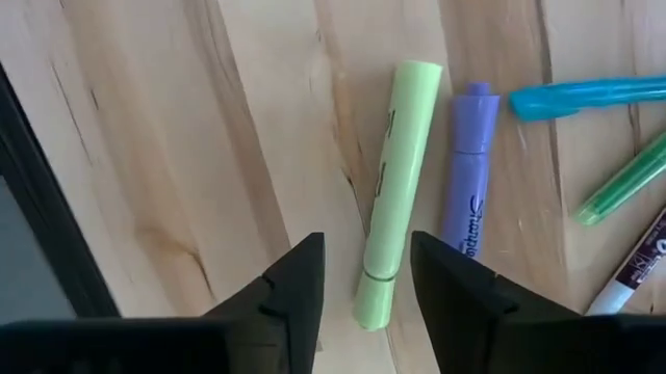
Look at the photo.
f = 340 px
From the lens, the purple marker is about 0.142 m away.
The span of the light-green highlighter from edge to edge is 0.017 m.
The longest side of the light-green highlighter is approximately 0.125 m.
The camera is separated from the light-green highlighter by 0.147 m.
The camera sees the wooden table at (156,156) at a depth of 0.149 m.
